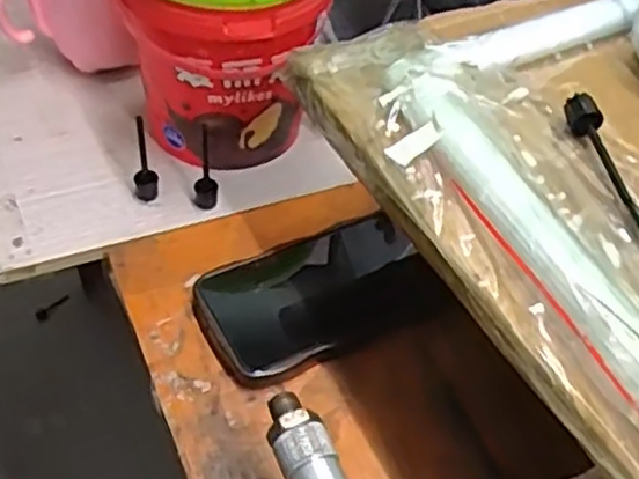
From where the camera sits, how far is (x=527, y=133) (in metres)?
0.36

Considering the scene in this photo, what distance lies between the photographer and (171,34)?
46.5 cm

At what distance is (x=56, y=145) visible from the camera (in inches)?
21.77

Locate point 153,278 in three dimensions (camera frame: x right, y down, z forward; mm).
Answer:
(-97, 23, 467)

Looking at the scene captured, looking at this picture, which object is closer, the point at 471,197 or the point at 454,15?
the point at 471,197

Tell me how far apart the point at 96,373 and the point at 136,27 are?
859mm

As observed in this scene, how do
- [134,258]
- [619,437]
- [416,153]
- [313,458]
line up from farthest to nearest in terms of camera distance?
1. [134,258]
2. [416,153]
3. [313,458]
4. [619,437]

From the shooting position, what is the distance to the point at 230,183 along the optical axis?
52.7cm

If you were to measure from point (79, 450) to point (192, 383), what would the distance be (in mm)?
819

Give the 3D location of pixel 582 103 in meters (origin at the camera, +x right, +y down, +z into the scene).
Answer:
(0.121, -0.063, 0.365)

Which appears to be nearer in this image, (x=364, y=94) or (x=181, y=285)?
(x=364, y=94)

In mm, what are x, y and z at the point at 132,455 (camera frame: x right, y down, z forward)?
(-265, 307, 1138)

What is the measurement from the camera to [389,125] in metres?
0.36

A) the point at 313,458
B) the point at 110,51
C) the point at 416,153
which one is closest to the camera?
the point at 313,458

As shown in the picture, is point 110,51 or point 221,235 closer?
point 221,235

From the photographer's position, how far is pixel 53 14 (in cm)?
56.9

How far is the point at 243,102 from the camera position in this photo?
19.63 inches

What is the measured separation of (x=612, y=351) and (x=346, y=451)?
0.17m

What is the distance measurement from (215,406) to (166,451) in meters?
0.76

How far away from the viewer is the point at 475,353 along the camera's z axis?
0.44 m

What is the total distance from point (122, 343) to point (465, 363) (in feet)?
2.94

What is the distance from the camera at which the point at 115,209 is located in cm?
51.1

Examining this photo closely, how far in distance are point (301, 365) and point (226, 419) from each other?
50 mm
